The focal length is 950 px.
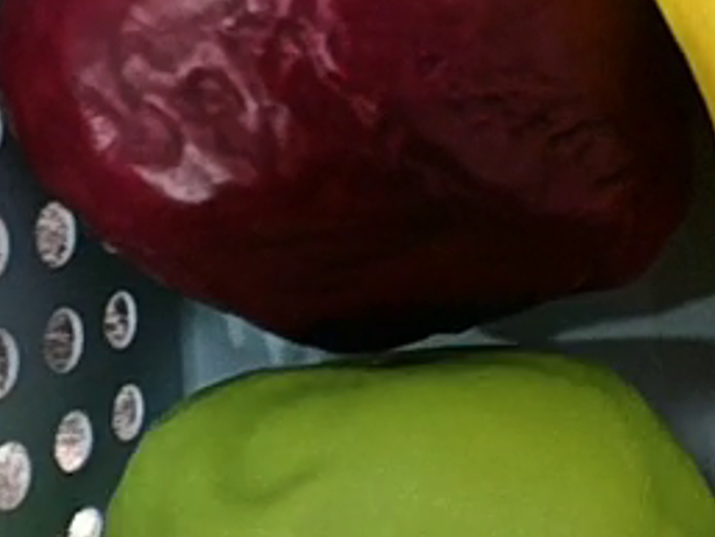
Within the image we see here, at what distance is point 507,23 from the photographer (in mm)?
86

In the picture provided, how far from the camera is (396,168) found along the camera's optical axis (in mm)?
88

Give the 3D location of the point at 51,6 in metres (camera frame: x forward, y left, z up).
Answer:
(0.091, 0.032, 0.026)

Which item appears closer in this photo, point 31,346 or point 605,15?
point 605,15

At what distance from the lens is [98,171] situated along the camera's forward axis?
3.81 inches

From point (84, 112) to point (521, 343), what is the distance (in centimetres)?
8.2

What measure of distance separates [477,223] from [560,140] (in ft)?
0.038

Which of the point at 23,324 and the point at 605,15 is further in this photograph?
the point at 23,324

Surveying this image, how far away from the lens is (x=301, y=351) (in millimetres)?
159

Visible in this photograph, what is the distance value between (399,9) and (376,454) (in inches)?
1.59

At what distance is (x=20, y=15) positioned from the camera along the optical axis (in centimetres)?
9.6

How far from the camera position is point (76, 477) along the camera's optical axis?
131 millimetres

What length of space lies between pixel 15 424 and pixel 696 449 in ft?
0.336

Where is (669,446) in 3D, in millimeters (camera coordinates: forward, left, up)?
(97, -33, -20)

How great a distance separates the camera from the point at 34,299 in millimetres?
122

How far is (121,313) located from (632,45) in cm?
8.8

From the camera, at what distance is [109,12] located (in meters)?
0.087

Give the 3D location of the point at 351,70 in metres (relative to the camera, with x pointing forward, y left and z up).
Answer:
(0.084, 0.001, 0.018)

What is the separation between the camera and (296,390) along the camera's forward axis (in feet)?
0.318

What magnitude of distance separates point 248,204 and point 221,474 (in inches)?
1.03

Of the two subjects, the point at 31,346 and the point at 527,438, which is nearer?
the point at 527,438
